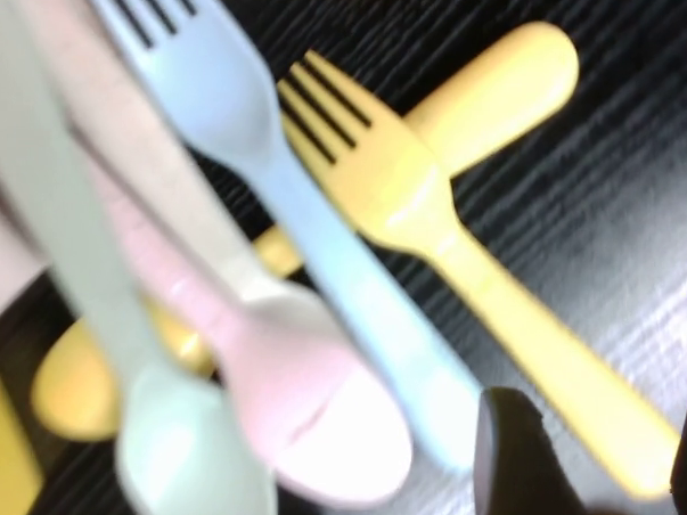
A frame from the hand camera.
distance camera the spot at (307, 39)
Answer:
around 18.4 centimeters
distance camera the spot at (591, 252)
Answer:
around 20.5 centimeters
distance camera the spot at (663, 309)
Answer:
around 21.0 centimeters
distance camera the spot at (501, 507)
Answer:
around 7.5 centimeters
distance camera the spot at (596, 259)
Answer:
around 20.5 centimeters
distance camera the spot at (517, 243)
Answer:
around 20.2 centimeters
